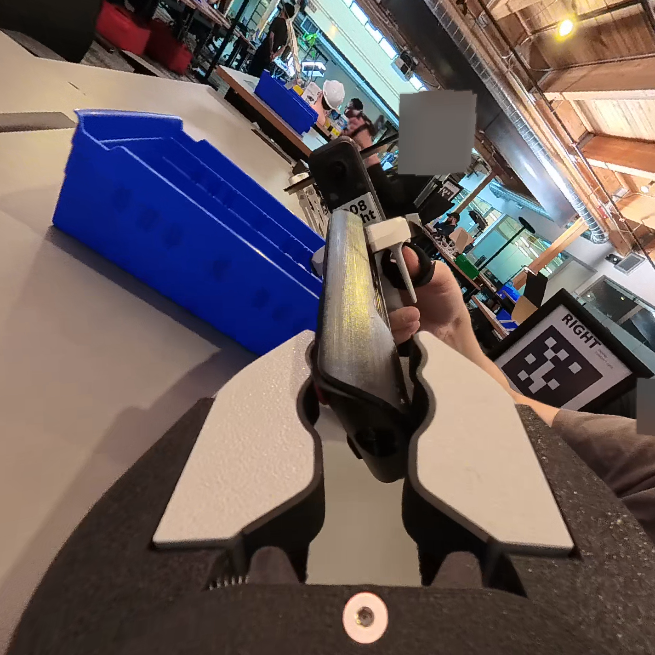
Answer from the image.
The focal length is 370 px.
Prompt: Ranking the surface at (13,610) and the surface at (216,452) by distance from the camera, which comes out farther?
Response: The surface at (13,610), I'd say.

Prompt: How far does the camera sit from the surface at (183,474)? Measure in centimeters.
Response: The surface at (183,474) sits about 7.5 centimeters away.

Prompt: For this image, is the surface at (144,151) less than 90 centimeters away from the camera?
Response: Yes

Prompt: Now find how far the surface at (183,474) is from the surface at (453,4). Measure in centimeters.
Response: Straight line: 655.9 centimeters.

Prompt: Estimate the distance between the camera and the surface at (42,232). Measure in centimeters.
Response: The camera is 35.1 centimeters from the surface at (42,232).

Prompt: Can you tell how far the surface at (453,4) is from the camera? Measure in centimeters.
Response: About 492.4 centimeters from the camera.

